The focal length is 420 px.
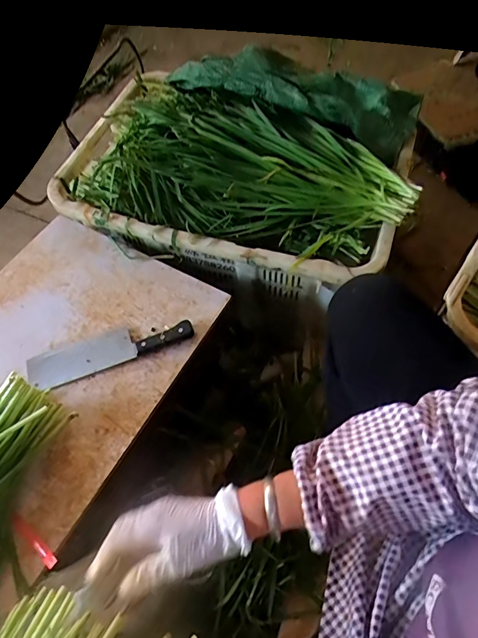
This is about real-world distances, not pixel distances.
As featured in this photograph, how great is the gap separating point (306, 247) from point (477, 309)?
42.7 cm

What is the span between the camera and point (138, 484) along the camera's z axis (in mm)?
683

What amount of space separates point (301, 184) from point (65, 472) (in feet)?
1.882

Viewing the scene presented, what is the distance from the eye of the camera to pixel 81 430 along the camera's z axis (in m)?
0.620

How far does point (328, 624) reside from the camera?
16.99 inches

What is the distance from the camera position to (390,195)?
66.8 centimetres

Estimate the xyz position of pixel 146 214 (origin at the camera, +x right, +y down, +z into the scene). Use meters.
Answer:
(-0.169, -0.190, 0.764)

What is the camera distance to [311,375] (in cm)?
80.4

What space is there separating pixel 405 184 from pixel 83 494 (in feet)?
2.162

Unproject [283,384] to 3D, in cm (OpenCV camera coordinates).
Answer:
(8.8, 13.0, 83.6)

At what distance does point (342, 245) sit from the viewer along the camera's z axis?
743mm

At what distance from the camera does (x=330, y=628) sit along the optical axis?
0.428m

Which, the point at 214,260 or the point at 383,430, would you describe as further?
the point at 214,260

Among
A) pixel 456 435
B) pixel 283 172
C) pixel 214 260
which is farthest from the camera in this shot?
pixel 214 260

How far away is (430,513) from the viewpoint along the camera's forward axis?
0.377 metres

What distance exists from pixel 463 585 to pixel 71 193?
0.818 meters

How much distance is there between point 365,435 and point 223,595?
480 mm

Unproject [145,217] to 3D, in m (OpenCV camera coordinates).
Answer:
(-0.169, -0.185, 0.762)

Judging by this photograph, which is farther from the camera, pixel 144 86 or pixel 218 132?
pixel 144 86

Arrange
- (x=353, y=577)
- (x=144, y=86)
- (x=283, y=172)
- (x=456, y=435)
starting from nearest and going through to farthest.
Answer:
(x=456, y=435)
(x=353, y=577)
(x=283, y=172)
(x=144, y=86)

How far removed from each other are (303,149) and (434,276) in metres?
0.588

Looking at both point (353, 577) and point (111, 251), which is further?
point (111, 251)

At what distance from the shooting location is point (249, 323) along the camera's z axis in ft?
3.073
